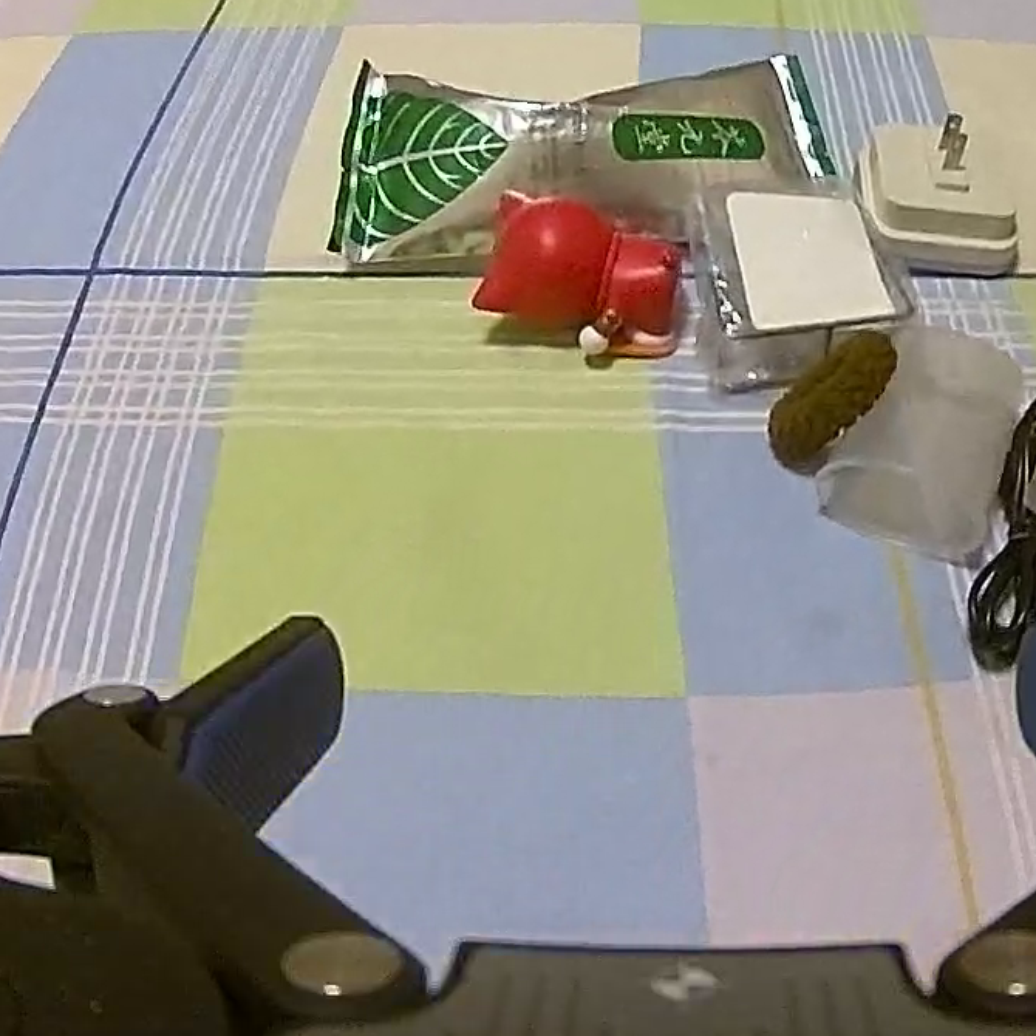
How far back from the lens is the red toy at (562, 269)?

~38.8 cm

gripper aperture needed for the red toy at (562, 269)?

~4.0 cm

Okay, and how long is the red toy at (562, 269)?

~6.7 cm

